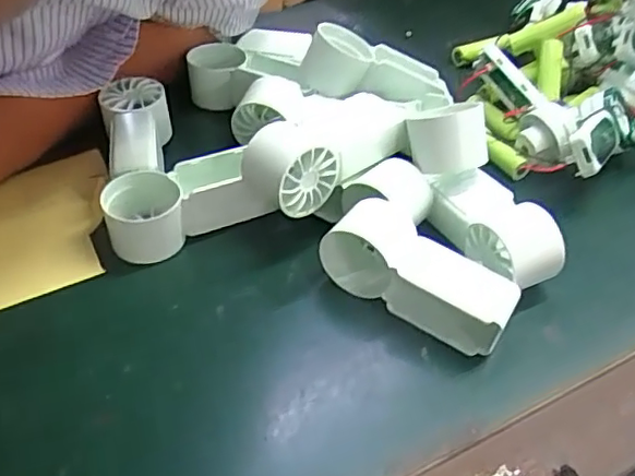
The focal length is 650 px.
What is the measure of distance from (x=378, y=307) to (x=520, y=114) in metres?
0.172

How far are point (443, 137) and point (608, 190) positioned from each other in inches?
7.02

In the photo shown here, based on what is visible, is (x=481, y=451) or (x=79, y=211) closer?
(x=481, y=451)

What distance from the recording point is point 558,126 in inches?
14.78

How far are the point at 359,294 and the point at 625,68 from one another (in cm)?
25.4

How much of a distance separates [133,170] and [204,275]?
2.75 inches

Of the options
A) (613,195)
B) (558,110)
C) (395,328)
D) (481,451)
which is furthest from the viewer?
(613,195)

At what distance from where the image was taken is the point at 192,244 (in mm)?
355

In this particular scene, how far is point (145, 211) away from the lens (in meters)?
0.356

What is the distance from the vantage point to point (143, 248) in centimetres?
33.8

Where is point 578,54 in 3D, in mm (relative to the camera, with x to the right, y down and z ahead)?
(174, -123, 432)

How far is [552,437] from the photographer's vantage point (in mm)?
267

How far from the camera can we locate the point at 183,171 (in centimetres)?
34.5

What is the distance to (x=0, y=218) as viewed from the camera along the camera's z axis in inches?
13.85

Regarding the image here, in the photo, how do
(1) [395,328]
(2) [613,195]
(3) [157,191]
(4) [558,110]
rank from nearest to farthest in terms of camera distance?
(1) [395,328] → (3) [157,191] → (4) [558,110] → (2) [613,195]

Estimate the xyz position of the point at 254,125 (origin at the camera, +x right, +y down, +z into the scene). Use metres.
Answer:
(-0.038, -0.069, 0.396)

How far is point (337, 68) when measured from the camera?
40.2 centimetres

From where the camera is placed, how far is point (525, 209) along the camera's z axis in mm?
329

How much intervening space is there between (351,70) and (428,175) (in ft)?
0.329

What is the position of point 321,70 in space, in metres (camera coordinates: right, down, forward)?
(0.002, -0.104, 0.404)

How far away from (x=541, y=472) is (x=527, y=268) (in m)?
0.102

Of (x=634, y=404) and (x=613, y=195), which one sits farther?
(x=613, y=195)

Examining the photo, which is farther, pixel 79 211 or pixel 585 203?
pixel 585 203
